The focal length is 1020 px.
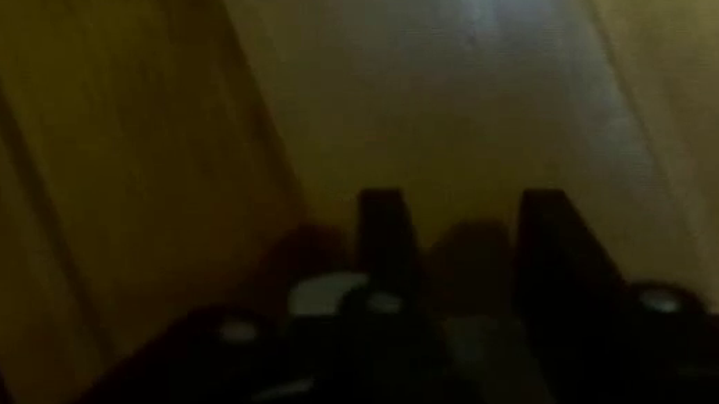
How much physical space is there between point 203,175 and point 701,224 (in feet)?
0.29

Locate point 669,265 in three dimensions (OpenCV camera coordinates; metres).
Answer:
(0.053, 0.011, 0.182)

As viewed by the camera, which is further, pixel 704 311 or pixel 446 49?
pixel 446 49

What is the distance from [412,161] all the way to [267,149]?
0.03 meters

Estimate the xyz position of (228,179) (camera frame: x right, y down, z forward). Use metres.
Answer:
(-0.024, -0.004, 0.180)

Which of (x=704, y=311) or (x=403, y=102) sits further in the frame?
(x=403, y=102)

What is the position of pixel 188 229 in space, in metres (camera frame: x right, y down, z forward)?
(-0.031, 0.005, 0.180)

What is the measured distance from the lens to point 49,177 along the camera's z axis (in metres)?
0.18

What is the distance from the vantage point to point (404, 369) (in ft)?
0.36

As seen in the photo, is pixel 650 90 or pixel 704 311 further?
pixel 650 90

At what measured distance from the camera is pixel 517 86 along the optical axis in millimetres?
179

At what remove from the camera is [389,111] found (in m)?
0.18

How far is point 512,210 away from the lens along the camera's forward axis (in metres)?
0.18

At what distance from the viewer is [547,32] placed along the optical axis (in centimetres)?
17.8

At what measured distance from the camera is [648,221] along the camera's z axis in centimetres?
18.1

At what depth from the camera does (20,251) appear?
181 mm

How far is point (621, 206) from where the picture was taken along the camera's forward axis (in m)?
0.18

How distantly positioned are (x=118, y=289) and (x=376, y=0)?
0.226ft

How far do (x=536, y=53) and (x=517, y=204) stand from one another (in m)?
0.03

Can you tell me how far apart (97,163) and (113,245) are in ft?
0.05
